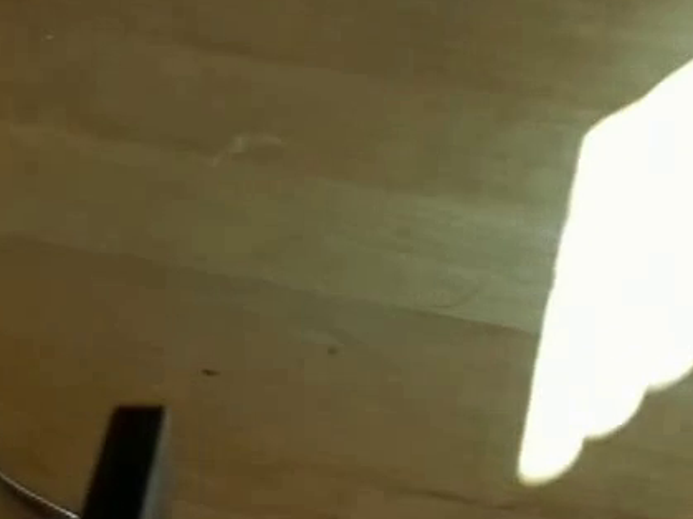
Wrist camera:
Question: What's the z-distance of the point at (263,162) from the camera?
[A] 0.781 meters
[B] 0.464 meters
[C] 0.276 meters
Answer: B

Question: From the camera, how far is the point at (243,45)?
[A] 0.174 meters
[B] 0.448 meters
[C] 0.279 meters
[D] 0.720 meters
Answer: B

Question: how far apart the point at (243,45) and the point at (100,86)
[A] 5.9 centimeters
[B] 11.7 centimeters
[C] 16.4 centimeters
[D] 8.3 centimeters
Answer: A

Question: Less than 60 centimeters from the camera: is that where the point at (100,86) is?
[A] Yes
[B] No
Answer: A

